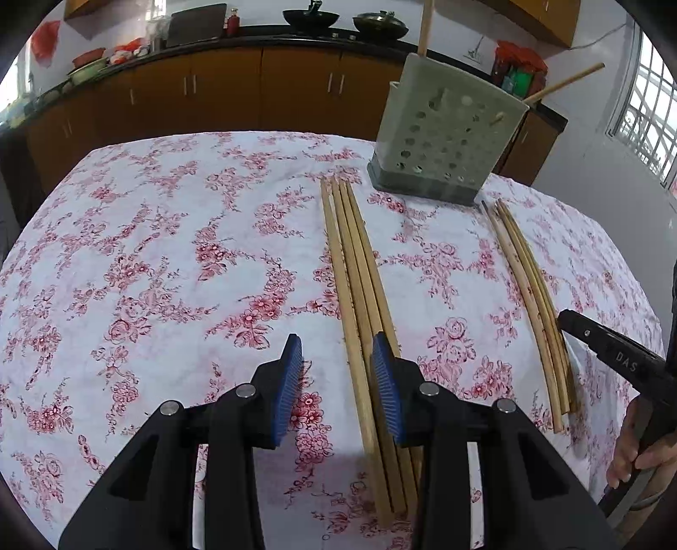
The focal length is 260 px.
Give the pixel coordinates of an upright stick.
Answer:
[425,25]

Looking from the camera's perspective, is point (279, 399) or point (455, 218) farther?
point (455, 218)

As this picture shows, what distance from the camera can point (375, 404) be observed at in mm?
127

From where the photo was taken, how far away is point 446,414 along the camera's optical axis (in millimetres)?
66

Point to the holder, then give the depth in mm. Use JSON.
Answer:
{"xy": [444, 140], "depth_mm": 210}

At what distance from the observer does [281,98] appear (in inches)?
42.67

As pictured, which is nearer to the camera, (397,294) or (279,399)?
(279,399)

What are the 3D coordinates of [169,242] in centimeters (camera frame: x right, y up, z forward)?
(-13.0, 2.5, 17.1)

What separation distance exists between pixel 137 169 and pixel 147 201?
8.8 centimetres

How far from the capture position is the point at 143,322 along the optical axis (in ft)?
0.42

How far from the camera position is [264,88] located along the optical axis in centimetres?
102.5

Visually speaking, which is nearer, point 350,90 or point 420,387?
point 420,387

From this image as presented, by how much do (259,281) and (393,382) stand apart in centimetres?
11.1

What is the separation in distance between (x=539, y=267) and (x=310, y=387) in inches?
10.88

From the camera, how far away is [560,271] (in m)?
0.24

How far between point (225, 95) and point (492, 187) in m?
1.32

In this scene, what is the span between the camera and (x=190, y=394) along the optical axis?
0.368ft

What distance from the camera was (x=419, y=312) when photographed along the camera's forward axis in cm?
17.0

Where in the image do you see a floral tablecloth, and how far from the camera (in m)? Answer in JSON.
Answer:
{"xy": [148, 253], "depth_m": 0.161}

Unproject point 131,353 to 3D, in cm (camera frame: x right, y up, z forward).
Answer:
(-12.4, -4.7, 11.5)
